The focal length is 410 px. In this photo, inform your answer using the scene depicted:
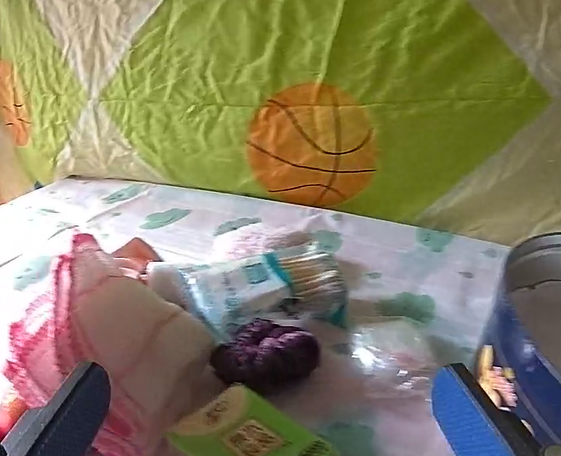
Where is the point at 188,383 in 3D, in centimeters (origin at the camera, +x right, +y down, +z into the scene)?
(-5.0, 8.4, 20.9)

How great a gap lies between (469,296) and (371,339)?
0.415ft

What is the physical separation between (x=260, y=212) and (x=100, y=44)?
1.045 ft

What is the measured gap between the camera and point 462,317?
0.968 ft

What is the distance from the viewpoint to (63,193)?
0.58 meters

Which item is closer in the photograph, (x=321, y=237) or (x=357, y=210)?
(x=321, y=237)

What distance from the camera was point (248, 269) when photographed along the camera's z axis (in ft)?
0.92

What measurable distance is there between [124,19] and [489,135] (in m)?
0.45

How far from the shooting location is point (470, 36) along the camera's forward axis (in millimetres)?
318

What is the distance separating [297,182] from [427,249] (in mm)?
163

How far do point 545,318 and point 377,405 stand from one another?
16.2cm

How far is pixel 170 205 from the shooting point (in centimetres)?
51.9

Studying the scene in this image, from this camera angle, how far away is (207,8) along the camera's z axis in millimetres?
403

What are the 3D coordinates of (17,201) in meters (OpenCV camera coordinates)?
(-0.411, -0.047, 0.551)

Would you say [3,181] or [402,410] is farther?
[3,181]

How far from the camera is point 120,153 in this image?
552mm

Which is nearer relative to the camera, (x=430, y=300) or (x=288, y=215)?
(x=430, y=300)

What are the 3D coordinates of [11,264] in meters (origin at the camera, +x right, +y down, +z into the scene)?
(-0.285, 0.035, 0.368)

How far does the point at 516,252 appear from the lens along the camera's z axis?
0.838 ft

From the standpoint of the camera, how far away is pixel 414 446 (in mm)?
189

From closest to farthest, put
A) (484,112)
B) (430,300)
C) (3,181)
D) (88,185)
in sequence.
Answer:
(430,300)
(484,112)
(88,185)
(3,181)

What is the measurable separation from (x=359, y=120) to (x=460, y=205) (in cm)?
14.2

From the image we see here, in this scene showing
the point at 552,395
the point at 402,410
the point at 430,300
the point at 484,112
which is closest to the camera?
the point at 552,395
